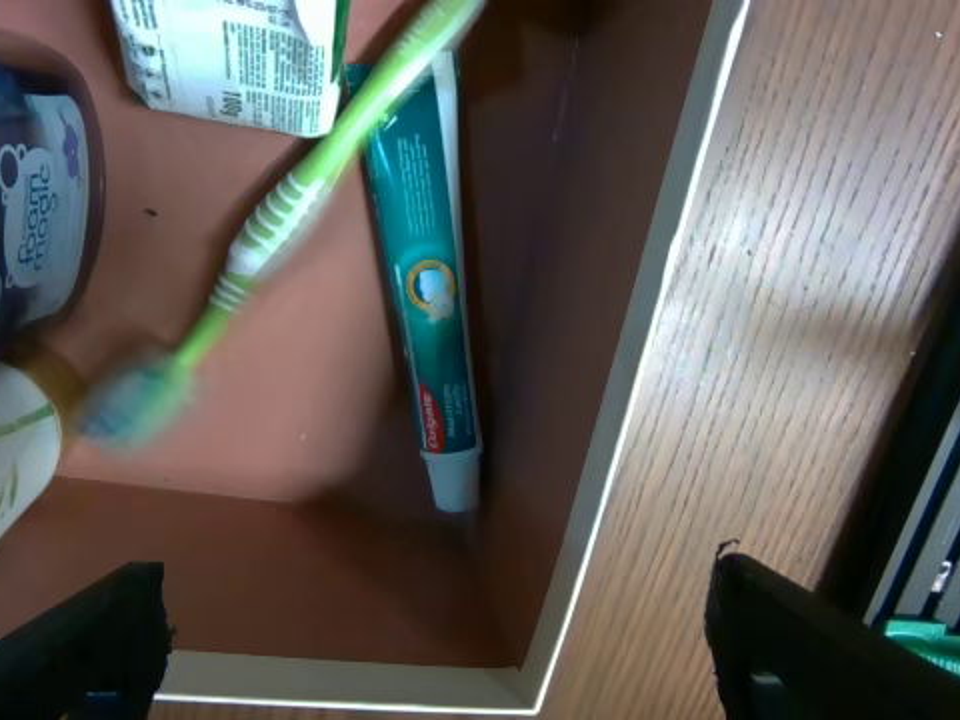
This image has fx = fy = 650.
Q: By how much should the gripper move forward to bring its tips level with the teal toothpaste tube @ (413, 149)?
A: Approx. 13.4 cm.
Q: up or down, tool frame, gripper line to the teal toothpaste tube @ (413, 149), how far
A: Up: 4.3 cm.
Q: Please say if the green toothbrush @ (137, 407) is on the left or right of the tool.
A: Left.
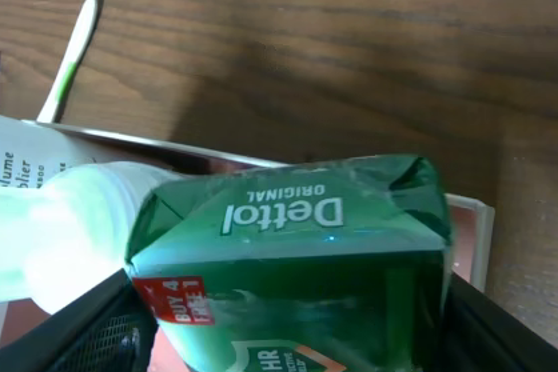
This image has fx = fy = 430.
Q: up or down, tool frame, gripper line to the green packet @ (287, 259), how far
A: Up: 2.5 cm.
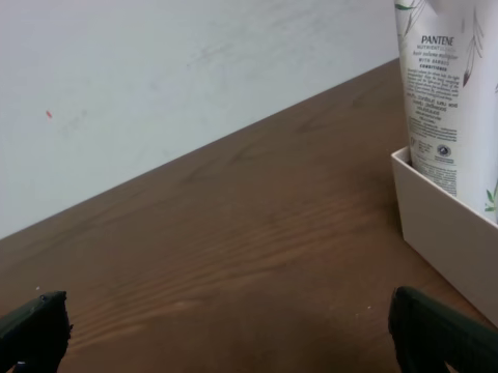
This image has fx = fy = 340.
Q: up or down, tool frame, gripper line to the white tube @ (455, 32), how far
A: Up: 6.8 cm.
